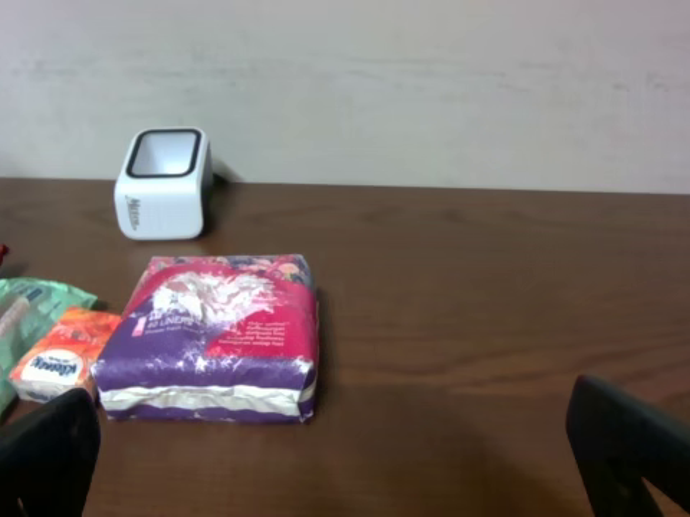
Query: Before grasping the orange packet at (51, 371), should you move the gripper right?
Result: nope
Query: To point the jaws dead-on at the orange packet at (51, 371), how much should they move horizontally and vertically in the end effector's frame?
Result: left 6.7in, down 4.4in
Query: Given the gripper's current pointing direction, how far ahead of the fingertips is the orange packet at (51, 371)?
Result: 6.2in
